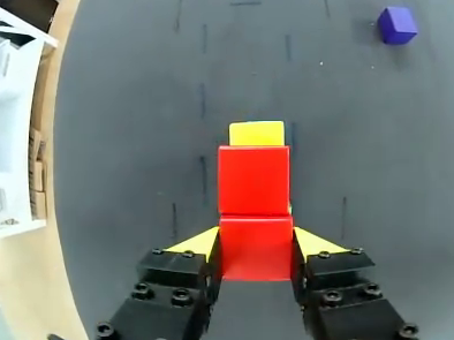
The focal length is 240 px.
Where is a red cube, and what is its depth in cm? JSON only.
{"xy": [256, 250], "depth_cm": 9.8}
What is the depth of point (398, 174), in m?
0.211
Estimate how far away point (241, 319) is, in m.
0.209
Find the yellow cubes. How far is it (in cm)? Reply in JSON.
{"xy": [256, 135], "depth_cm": 13.5}
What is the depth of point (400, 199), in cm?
20.8
